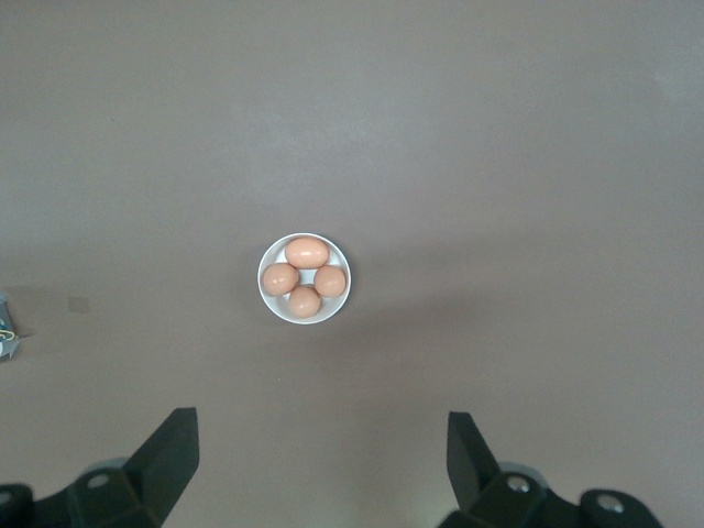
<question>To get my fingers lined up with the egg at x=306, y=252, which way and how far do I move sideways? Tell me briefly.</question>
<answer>47mm left to line up with the egg at x=306, y=252.</answer>
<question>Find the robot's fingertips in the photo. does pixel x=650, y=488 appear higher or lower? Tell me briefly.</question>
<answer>In the photo, pixel x=650, y=488 appears lower than the robot's fingertips.</answer>
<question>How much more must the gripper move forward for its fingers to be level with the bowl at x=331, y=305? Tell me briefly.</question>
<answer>395mm.</answer>
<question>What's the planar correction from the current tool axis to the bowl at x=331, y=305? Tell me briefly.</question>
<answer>Shift 16mm left and 38mm down.</answer>
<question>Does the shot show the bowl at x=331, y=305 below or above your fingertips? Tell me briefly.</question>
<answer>The bowl at x=331, y=305 appears above the fingertips in the shot.</answer>
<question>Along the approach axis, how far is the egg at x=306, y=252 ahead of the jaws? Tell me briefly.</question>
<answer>About 388mm, forward only.</answer>
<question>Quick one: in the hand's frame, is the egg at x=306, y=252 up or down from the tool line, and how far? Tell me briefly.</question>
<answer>A correction of 32mm up.</answer>
